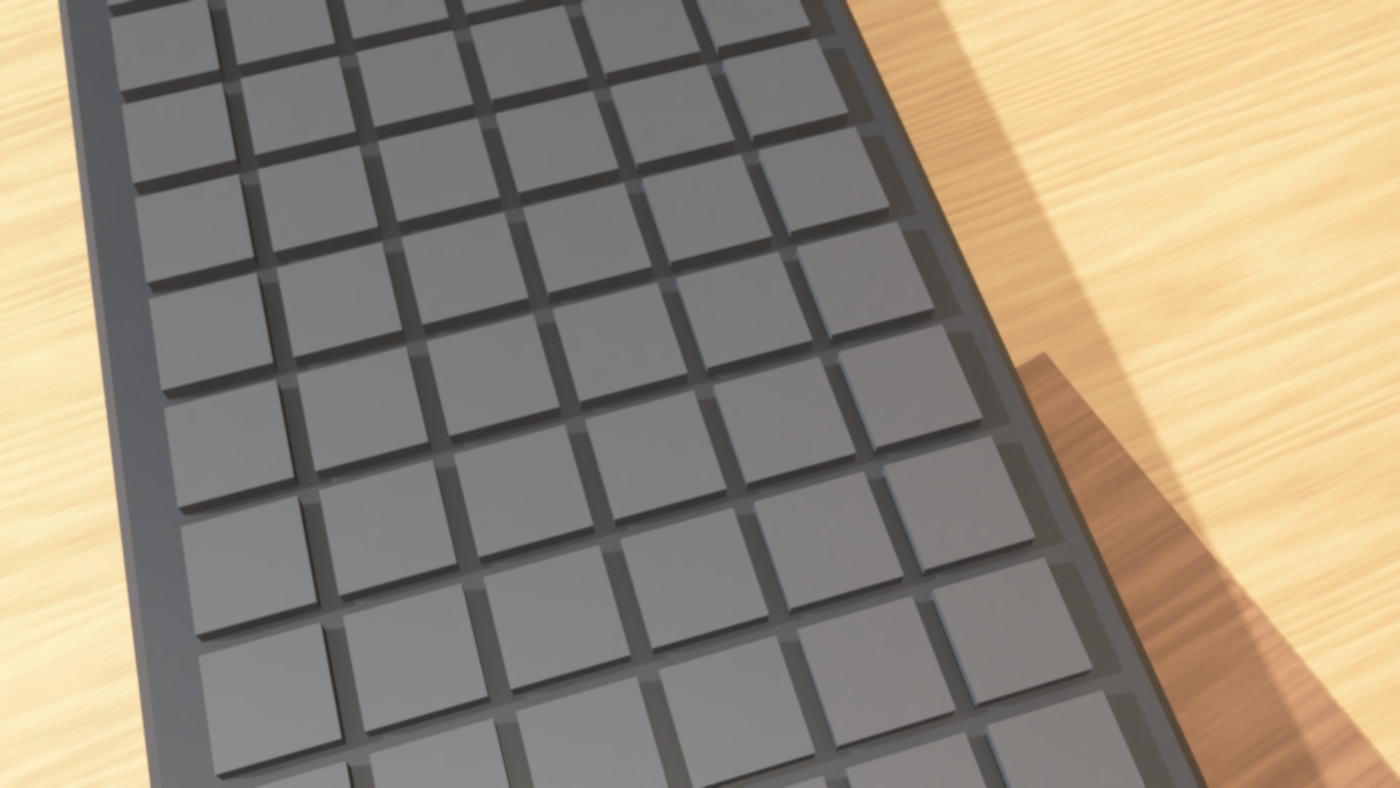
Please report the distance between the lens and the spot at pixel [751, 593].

18.9 cm

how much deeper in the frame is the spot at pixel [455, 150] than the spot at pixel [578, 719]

4.2 cm

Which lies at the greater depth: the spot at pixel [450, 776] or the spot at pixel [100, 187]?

the spot at pixel [100, 187]

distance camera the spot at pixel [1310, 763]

19.6 cm

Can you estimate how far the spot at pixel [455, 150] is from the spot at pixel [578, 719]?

9.3 cm

